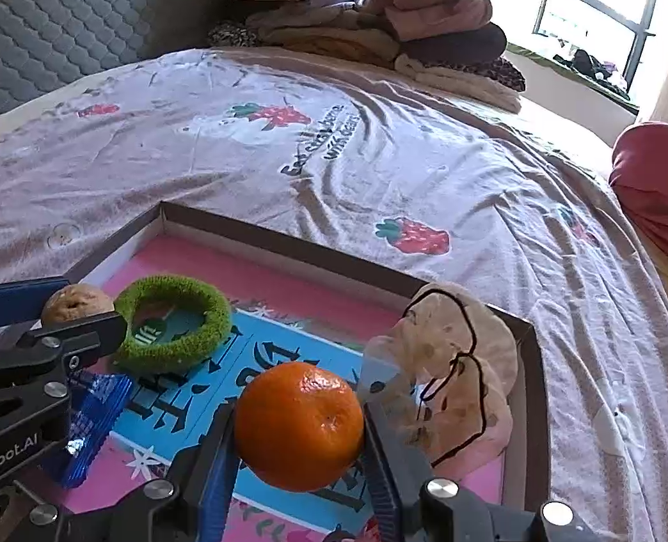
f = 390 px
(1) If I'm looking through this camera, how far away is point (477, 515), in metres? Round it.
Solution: ~0.06m
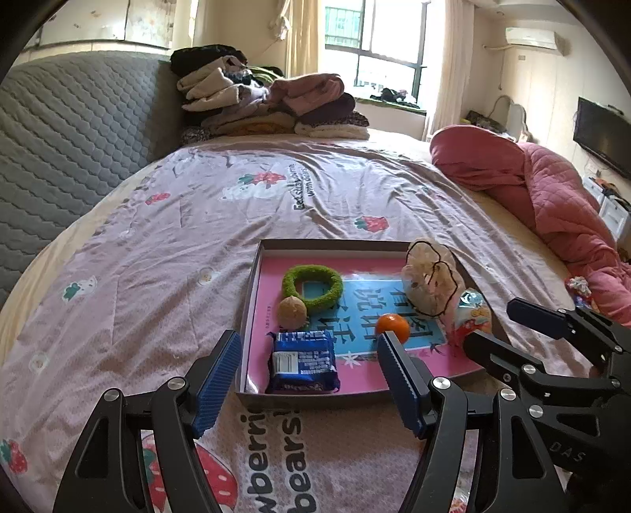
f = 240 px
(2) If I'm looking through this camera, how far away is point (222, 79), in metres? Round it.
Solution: ~0.85m
